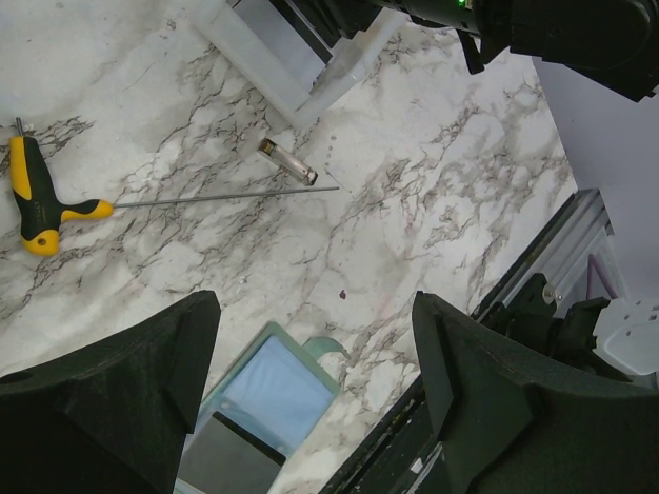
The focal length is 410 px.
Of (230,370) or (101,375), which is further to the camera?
(230,370)

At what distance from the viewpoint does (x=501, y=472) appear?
7.5 cm

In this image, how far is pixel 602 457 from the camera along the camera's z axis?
52 millimetres

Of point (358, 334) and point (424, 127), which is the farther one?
point (424, 127)

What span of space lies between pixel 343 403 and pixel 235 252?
19.0 centimetres

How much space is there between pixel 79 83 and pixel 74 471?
12.07 inches

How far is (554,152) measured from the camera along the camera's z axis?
0.620m

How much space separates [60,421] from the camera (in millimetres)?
63

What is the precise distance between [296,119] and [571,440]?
366 mm

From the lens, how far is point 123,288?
30.9 centimetres

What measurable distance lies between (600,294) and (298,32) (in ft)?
2.102

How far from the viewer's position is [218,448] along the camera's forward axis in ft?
1.084

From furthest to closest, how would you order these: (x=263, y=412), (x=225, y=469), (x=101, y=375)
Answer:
(x=263, y=412) > (x=225, y=469) > (x=101, y=375)

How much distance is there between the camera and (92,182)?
298 mm

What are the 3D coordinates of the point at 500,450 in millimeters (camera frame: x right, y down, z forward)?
(31, 37, 75)

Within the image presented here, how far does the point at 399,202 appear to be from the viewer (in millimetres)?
454

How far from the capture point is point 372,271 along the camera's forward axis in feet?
1.421

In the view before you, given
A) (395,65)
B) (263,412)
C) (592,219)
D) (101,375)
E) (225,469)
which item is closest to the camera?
(101,375)

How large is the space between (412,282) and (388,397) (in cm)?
12.8

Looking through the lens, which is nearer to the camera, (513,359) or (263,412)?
(513,359)

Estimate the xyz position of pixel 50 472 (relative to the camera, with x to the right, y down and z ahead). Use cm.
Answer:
(-4.3, 3.5, 6.3)

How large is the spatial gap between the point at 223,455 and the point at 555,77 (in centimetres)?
65.6

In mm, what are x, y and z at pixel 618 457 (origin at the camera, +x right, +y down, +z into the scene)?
(35, 26, 49)
